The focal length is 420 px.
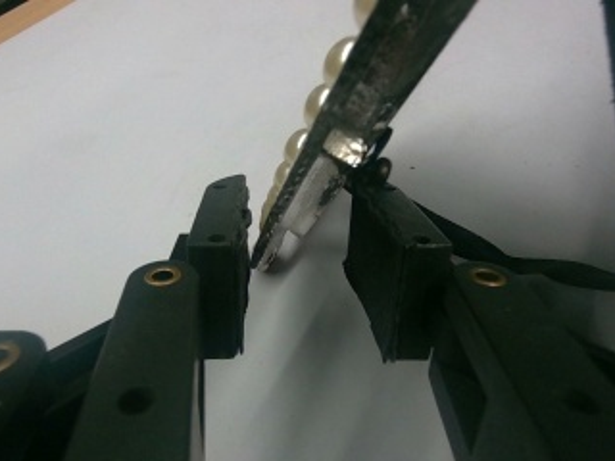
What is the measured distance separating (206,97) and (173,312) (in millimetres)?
174

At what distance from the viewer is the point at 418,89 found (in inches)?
8.25

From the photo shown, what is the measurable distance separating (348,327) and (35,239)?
0.131m

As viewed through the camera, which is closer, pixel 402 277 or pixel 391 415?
pixel 402 277

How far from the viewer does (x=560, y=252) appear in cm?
14.9

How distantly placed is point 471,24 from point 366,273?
0.691 ft

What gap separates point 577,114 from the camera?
0.629 ft

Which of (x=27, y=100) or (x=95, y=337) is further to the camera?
(x=27, y=100)

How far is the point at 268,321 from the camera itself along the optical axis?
5.40 inches

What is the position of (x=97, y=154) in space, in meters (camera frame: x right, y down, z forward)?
(-0.101, -0.037, 0.193)

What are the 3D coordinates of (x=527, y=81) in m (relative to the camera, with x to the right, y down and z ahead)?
(0.105, -0.071, 0.208)

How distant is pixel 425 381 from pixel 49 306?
0.427 feet

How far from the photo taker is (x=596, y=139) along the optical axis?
182 millimetres

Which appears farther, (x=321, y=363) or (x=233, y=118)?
(x=233, y=118)

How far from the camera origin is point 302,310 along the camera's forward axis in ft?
0.457

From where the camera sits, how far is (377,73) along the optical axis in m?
0.068

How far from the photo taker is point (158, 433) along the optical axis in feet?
0.152

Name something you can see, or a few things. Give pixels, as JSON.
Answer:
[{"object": "black cord", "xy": [539, 264]}]
